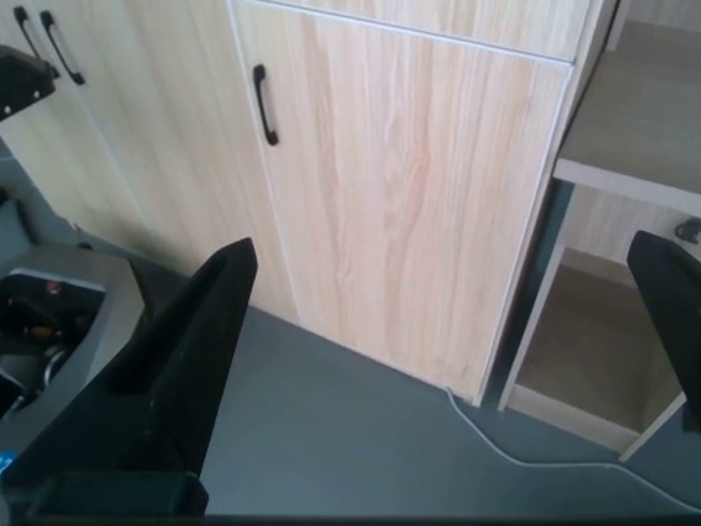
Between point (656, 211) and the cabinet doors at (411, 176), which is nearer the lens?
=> Point (656, 211).
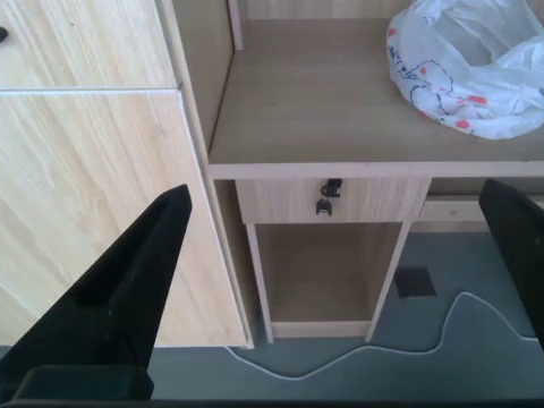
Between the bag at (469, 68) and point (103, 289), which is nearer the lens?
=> Point (103, 289).
